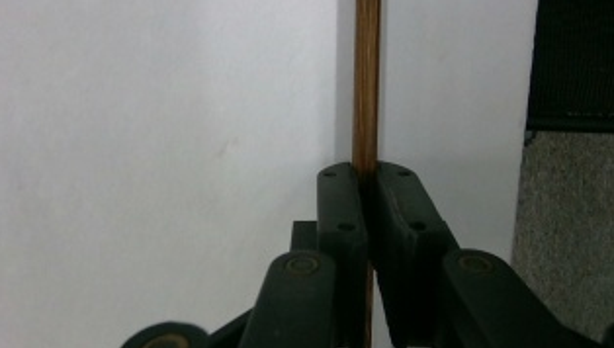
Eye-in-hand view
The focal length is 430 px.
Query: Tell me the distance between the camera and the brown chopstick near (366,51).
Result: 4.0 inches
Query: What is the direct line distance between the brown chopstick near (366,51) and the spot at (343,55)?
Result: 0.2 inches
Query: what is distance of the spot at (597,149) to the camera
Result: 31.1 inches
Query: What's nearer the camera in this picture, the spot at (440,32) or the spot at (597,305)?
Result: the spot at (440,32)
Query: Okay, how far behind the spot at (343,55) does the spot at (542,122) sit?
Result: 4.8 inches
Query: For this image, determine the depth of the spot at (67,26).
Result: 4.0 inches
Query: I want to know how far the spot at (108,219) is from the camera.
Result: 4.5 inches
